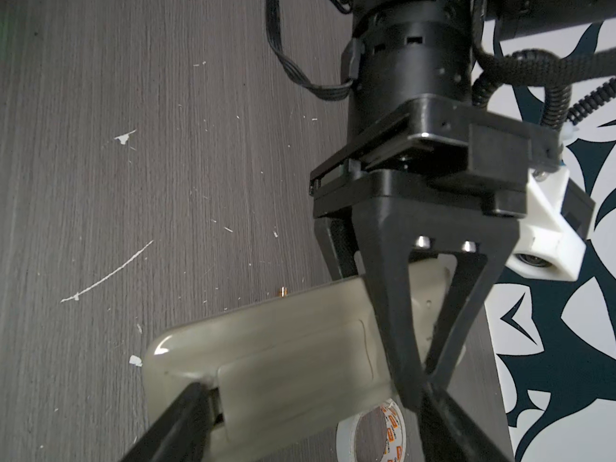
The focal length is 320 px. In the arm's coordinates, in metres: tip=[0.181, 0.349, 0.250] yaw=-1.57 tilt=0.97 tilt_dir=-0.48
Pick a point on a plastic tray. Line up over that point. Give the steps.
Plastic tray: at (256, 322)
Spot straight below the gripper: (281, 391)
Offset right in the picture ≈ -0.010 m
Offset up in the picture ≈ 0.021 m
Picture right, in the arm's axes = (cos(yaw), sin(yaw)) = (cos(-1.57), sin(-1.57)) = (0.001, -1.000)
Picture up, in the arm's axes = (-sin(yaw), cos(yaw)) = (1.000, 0.001)
Move = offset right × picture right + offset up × picture up = -0.010 × (0.001, -1.000) + 0.021 × (1.000, 0.001) = (0.021, 0.010) m
Target = tip + move = (0.181, 0.349) + (0.021, 0.010) = (0.202, 0.359) m
Distance to move = √(0.021² + 0.010²) = 0.023 m
Lined up before the move (within 0.02 m)? 0.023 ≥ 0.02, so no
